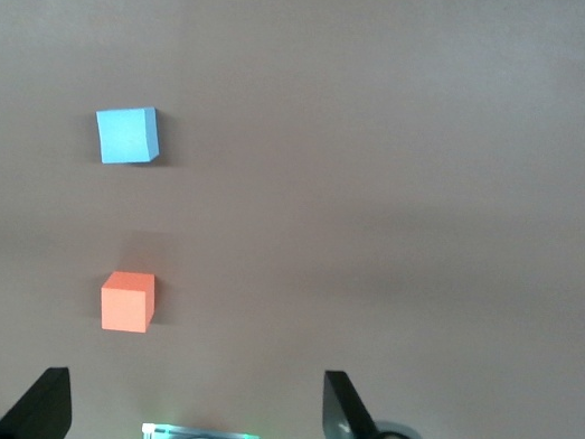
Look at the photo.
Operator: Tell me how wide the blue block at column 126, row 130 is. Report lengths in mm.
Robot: Around 71 millimeters across.
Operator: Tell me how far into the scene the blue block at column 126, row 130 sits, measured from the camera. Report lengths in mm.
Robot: The blue block at column 126, row 130 sits about 518 millimeters away.
